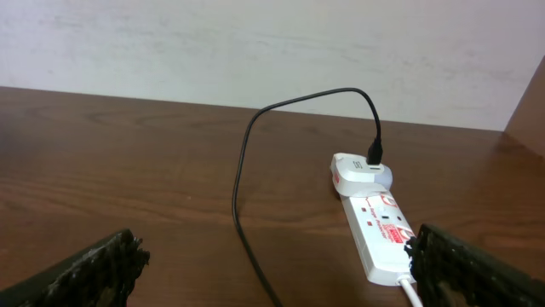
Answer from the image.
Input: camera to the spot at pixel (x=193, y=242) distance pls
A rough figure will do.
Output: The spot at pixel (x=193, y=242) sits about 12 inches away.
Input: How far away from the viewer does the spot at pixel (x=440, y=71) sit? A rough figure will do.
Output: 23 inches, roughly.
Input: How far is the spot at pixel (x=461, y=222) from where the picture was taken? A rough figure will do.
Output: Approximately 14 inches.
